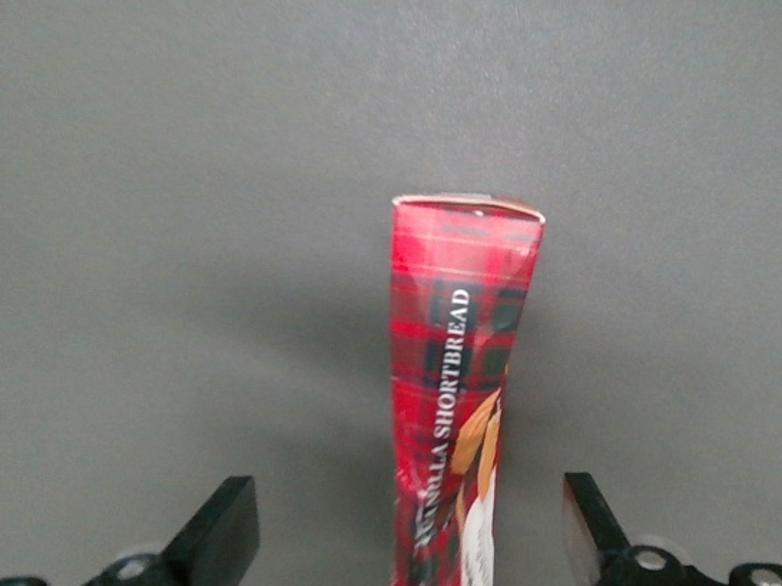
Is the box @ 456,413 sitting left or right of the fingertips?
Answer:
Right
